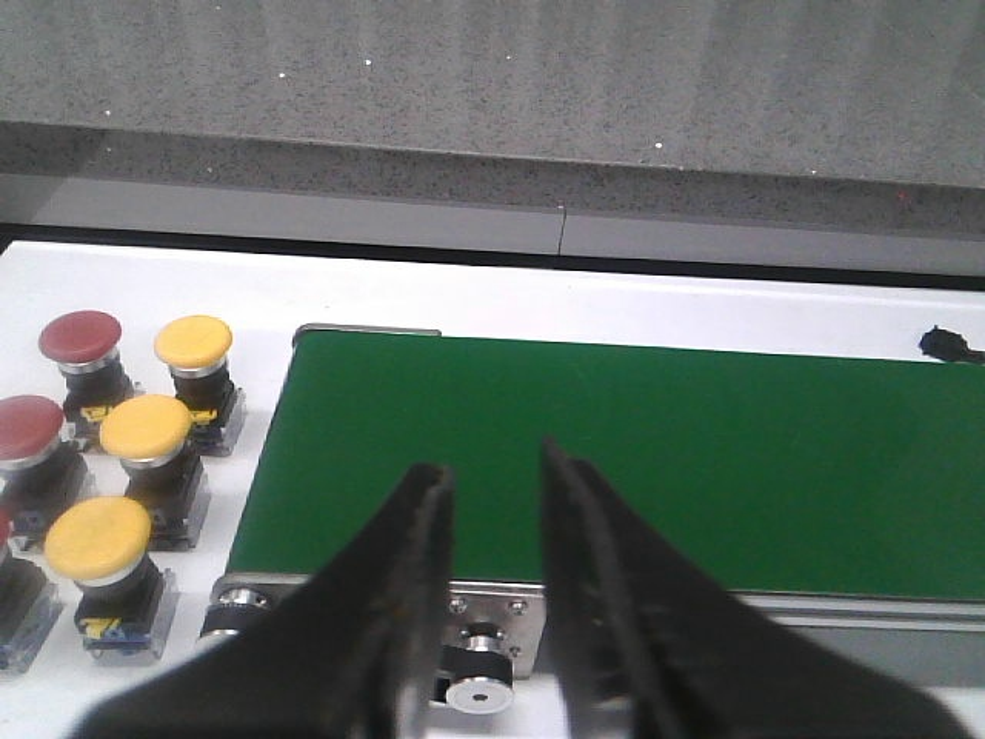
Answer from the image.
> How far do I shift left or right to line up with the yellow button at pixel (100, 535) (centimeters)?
left 15.5
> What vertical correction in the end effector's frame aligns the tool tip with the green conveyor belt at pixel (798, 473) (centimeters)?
down 11.4
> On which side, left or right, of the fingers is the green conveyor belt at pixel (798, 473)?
right
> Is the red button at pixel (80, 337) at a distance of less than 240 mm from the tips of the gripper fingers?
nope
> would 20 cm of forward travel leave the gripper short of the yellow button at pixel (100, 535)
nope
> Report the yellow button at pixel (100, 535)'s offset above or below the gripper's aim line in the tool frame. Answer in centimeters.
down 11.0
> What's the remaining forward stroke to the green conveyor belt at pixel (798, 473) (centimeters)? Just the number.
21.6
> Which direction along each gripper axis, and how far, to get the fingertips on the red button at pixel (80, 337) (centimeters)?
left 20.8, down 6.6, forward 27.4
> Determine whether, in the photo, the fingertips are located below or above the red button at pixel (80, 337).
below
